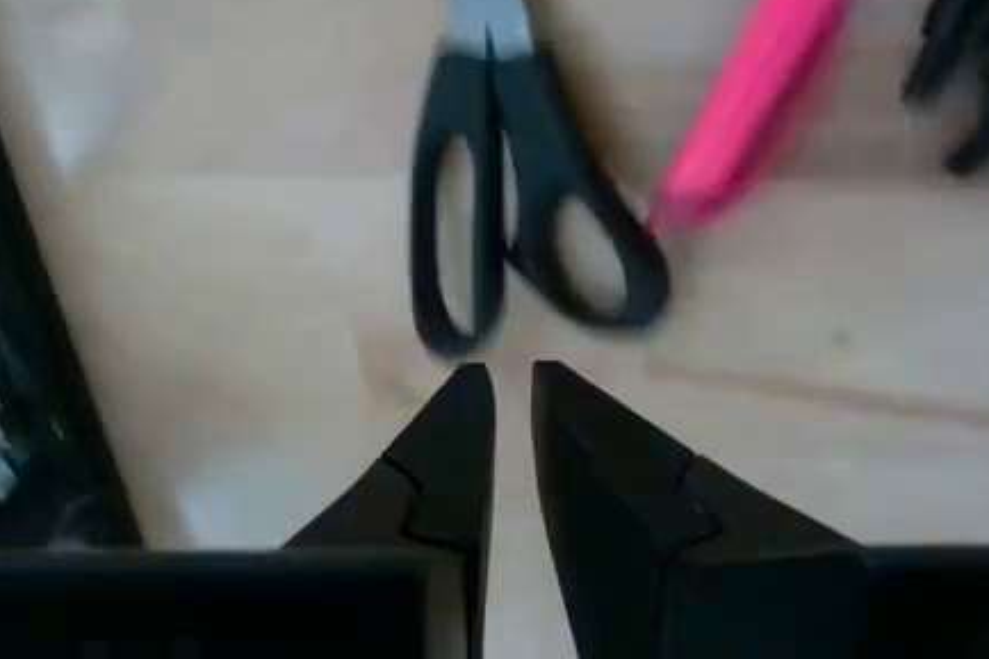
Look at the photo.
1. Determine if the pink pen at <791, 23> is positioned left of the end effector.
No
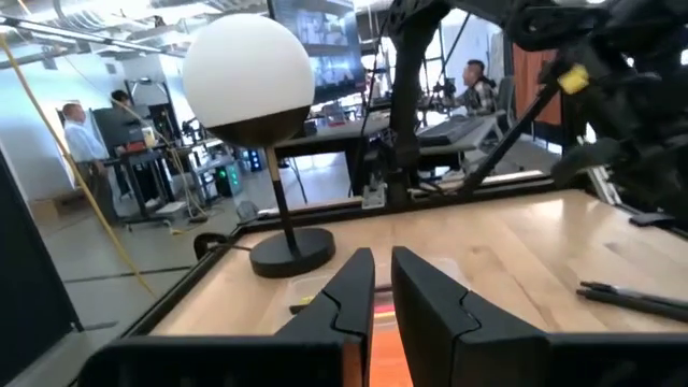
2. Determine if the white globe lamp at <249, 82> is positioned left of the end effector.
Yes
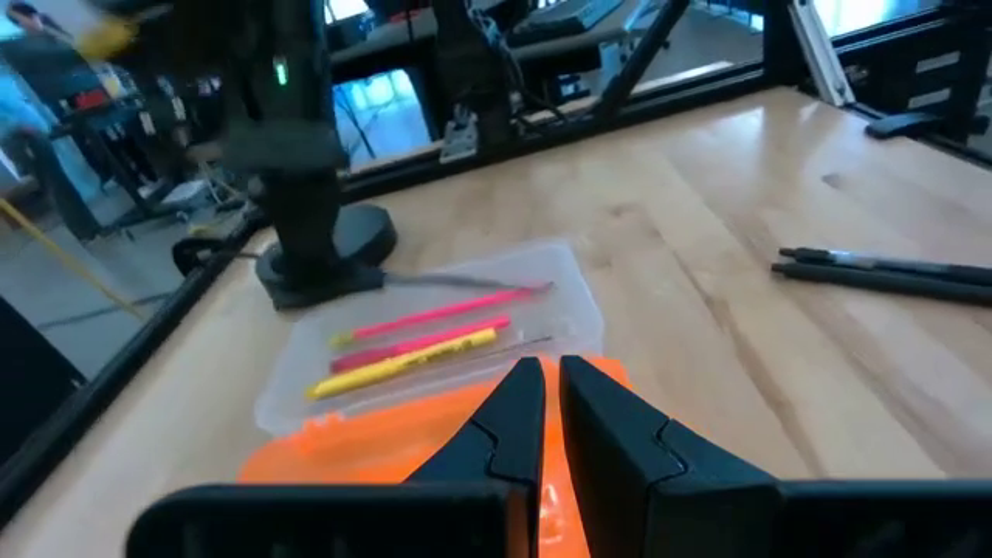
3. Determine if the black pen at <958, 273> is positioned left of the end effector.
No
